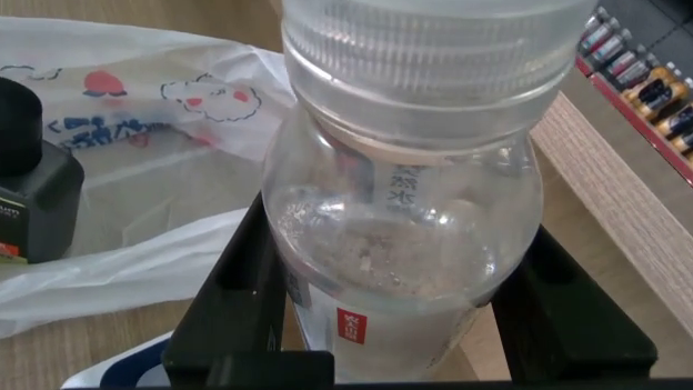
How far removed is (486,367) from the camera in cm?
31.4

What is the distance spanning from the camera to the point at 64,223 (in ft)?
0.680

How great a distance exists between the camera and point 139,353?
19.3 cm

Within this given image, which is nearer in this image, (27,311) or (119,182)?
(27,311)

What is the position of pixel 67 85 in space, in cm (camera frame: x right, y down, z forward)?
(-21.0, -8.3, 27.3)

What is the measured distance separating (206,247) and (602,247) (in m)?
0.261

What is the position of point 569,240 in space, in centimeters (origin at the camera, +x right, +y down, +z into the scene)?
(16.2, 3.3, 26.2)

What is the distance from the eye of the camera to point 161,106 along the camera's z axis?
0.324 m

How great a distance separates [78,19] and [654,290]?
471mm

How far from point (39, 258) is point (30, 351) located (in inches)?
2.11

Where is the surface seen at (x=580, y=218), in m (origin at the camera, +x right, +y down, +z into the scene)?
(0.161, 0.016, 0.249)

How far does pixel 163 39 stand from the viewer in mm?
288

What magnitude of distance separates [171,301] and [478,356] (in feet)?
0.838

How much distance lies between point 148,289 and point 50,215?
0.070 metres

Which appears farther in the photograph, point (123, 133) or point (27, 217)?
point (123, 133)

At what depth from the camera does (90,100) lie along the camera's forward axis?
29.1cm

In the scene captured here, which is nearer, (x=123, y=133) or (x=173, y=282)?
(x=173, y=282)

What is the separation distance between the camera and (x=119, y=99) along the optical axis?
0.305 meters

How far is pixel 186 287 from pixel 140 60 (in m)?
0.186

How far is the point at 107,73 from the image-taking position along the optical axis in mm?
285

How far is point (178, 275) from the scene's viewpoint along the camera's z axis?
0.756 feet
